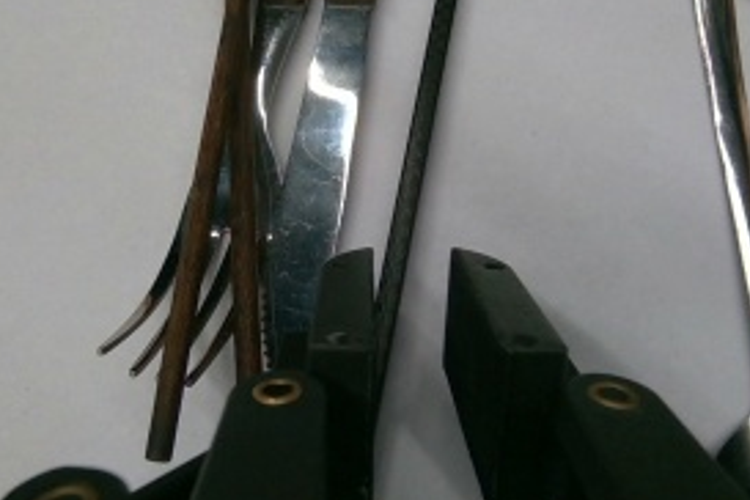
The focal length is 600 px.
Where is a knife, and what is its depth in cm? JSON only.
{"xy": [309, 207], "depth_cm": 13.4}
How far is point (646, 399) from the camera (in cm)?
6.6
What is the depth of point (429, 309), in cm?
12.3
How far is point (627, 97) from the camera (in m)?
0.139
